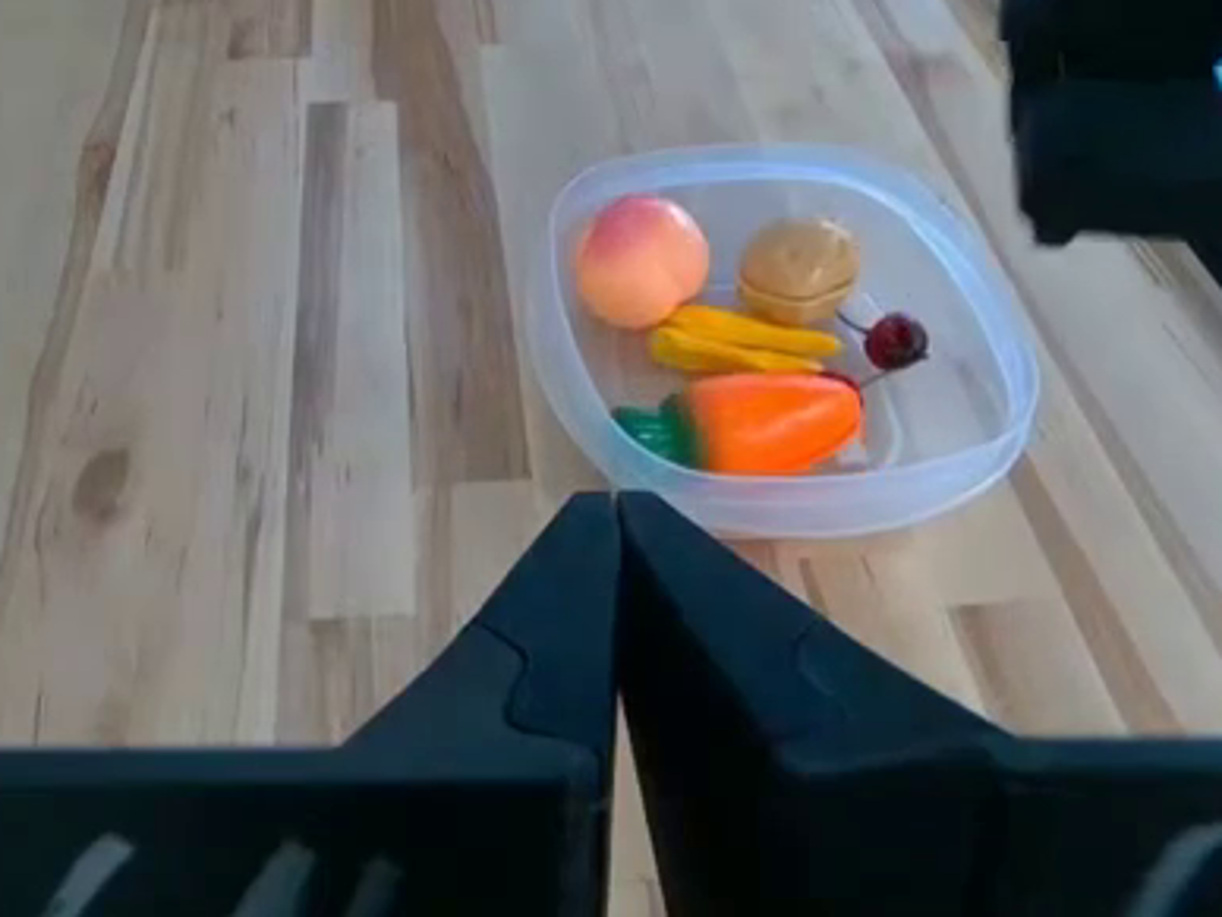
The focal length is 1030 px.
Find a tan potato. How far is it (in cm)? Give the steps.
Location: (798, 266)
Endpoints: (743, 257), (856, 284)
Apparent span = sqrt((856 - 743)^2 + (284 - 257)^2) = 116 px
True span: about 4.5 cm
Depth = focal length * true span / apparent span = 1030 * 4.5 / 116 = 40.0 cm
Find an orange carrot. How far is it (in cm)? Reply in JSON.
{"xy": [773, 423], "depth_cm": 36.3}
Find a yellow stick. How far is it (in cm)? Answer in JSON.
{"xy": [744, 335], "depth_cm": 39.5}
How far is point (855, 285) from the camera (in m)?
0.445
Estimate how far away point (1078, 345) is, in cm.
40.5
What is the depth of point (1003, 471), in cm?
36.9
